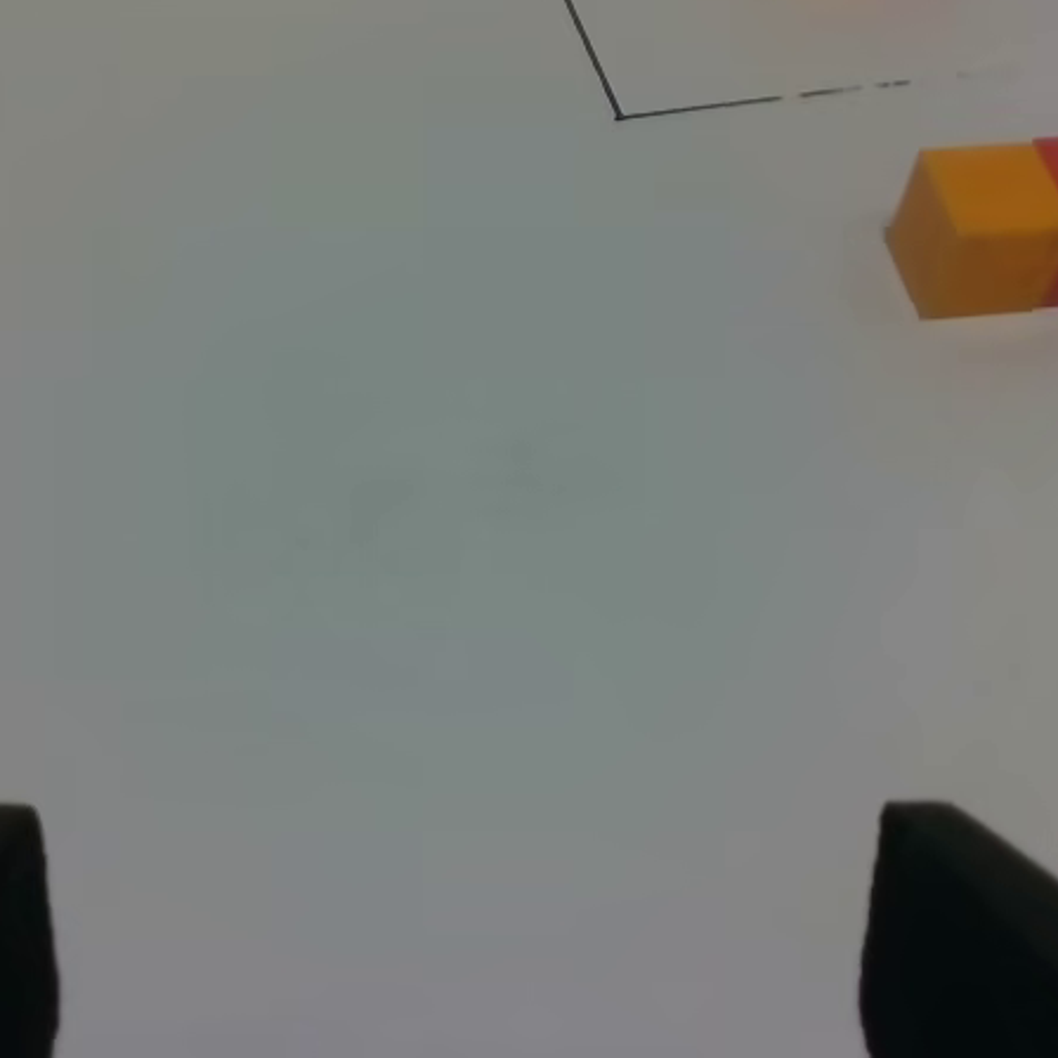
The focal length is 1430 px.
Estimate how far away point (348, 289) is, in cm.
45.5
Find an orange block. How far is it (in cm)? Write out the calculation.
Position in the image: (981, 237)
Edges: (975, 146), (989, 314)
Size in the image = √((989 - 975)² + (314 - 146)²) = 169 px
Physical size ≈ 5.2 cm
Distance = focal length × physical size / size in the image = 1430 × 5.2 / 169 = 44.0 cm
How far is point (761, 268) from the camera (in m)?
0.47
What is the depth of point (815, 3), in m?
0.56
